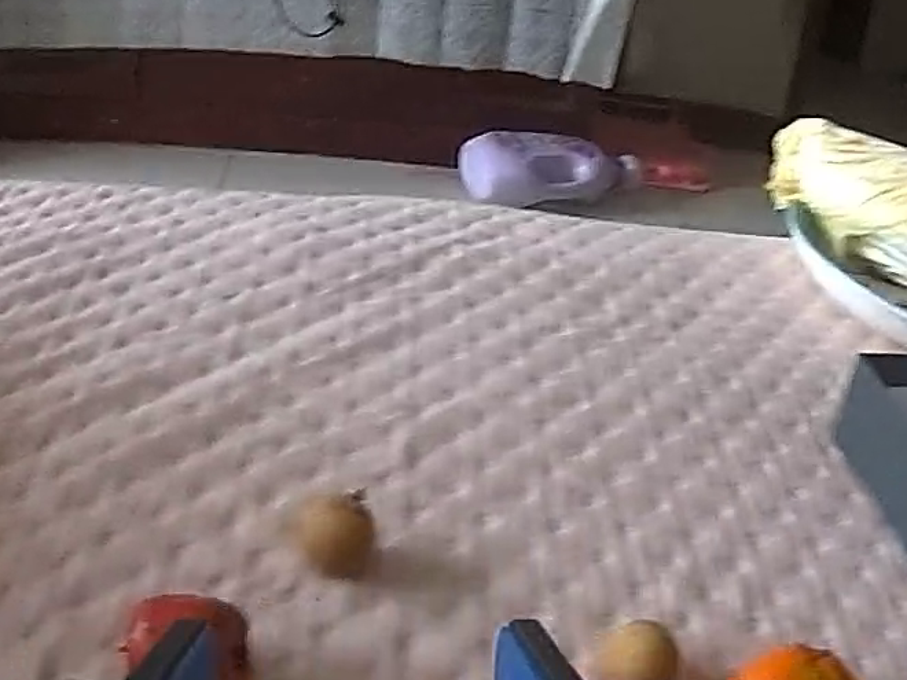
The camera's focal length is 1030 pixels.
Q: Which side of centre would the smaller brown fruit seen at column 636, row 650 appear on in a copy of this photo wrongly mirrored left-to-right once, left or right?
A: left
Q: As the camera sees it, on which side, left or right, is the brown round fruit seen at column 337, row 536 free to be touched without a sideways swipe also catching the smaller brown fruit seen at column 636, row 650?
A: left
